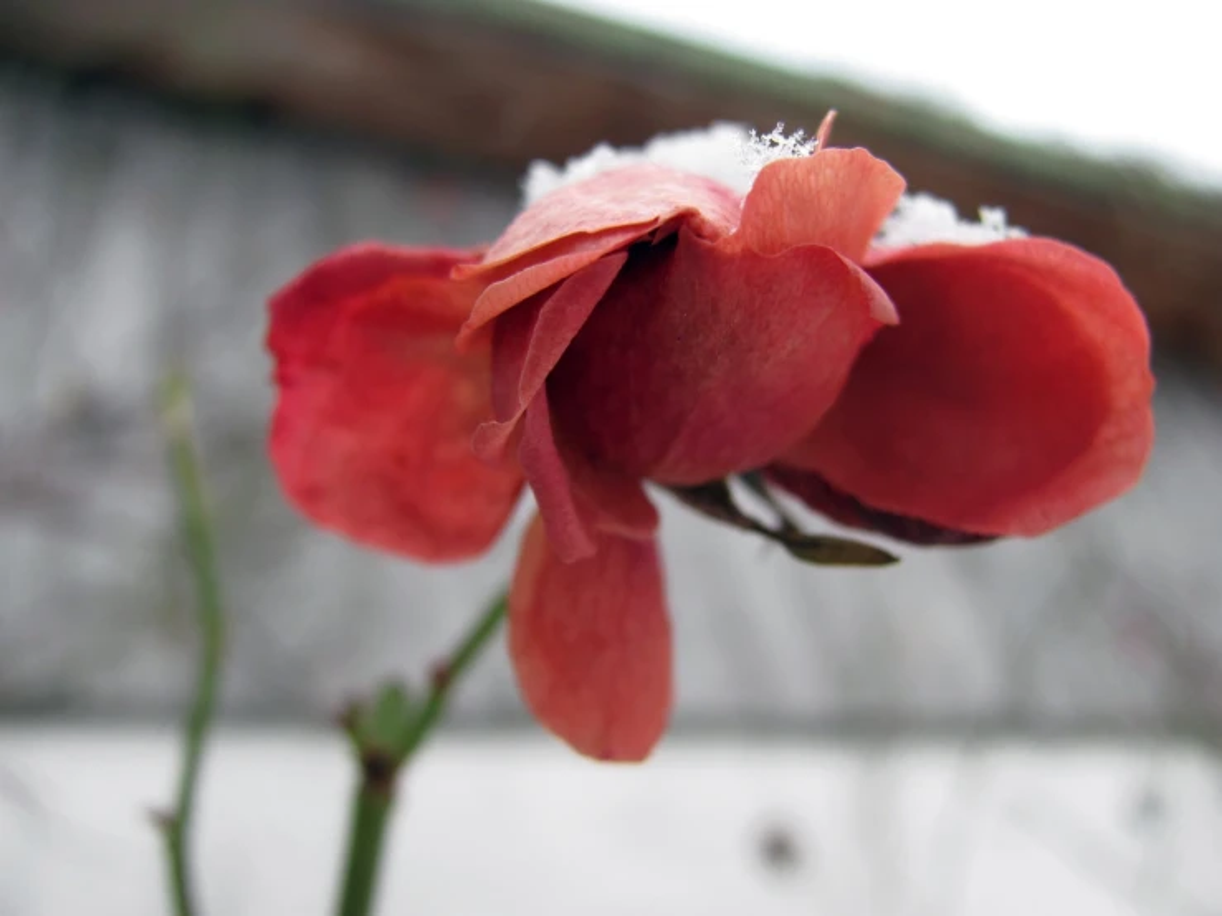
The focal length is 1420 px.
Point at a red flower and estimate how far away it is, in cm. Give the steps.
Position in the image: (698, 394)
Opposite edges: (275, 440), (1148, 348)
Size in pixels = sqrt((1148 - 275)**2 + (440 - 348)**2) = 878 px
Actual size ~ 6.7 cm
Distance from the camera = focal length * actual size / size in pixels = 1420 * 6.7 / 878 = 10.8 cm
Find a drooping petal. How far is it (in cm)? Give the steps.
Position in the image: (994, 392)
Opposite edges: (796, 465), (1143, 323)
Size in pixels = sqrt((1143 - 796)**2 + (465 - 323)**2) = 375 px
Actual size ~ 2.9 cm
Distance from the camera = focal length * actual size / size in pixels = 1420 * 2.9 / 375 = 11.0 cm
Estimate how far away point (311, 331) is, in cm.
11.1
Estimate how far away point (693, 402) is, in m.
0.102
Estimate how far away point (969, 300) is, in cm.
11.1
